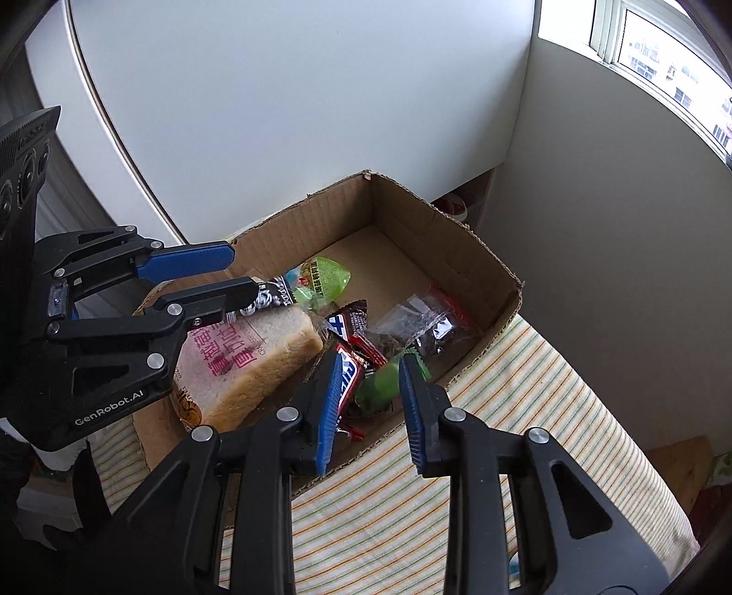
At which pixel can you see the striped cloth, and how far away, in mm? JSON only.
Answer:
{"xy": [526, 412], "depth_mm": 170}

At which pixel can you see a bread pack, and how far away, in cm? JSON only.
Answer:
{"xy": [256, 353], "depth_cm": 15.6}

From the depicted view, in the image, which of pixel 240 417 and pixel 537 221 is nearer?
pixel 240 417

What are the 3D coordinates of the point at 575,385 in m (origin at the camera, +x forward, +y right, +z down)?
(0.173, 0.169, 0.078)

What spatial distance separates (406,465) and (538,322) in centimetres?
74.4

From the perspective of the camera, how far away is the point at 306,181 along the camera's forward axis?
289 millimetres

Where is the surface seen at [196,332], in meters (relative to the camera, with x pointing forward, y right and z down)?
(0.163, -0.115, 0.029)

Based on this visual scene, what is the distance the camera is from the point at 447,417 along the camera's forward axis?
7.6 cm

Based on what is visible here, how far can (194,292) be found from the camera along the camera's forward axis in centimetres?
11.2

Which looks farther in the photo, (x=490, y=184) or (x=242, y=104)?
(x=490, y=184)

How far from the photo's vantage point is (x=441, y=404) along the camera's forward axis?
86mm

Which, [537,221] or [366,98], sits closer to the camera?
[366,98]

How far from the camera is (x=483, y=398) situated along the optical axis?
180 mm

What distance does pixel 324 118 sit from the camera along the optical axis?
244mm

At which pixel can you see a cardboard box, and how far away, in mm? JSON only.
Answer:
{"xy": [458, 238], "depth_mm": 190}

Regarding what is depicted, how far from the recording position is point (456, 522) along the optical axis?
43mm

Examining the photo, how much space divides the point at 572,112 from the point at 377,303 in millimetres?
507

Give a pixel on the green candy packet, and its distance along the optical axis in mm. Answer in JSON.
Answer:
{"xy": [382, 387], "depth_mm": 164}

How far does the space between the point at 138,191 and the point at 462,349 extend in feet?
0.948

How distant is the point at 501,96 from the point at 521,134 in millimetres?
126

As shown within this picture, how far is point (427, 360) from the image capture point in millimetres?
174
